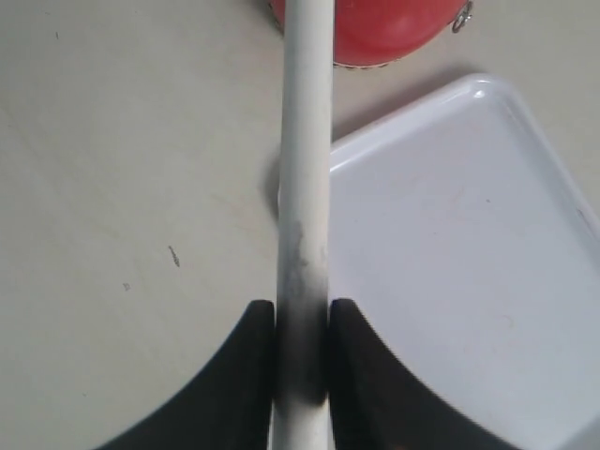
If I'm looking through this camera, how far away is the drum at (376, 28)? Write numbers in words.
Twenty-seven centimetres

Can you tell how far the surface at (578, 371) is from the camera? Write numbers in words.
Thirty centimetres

From the camera's point of view, is the surface at (307, 185) or the tray at (450, 235) farther away?
The tray at (450, 235)

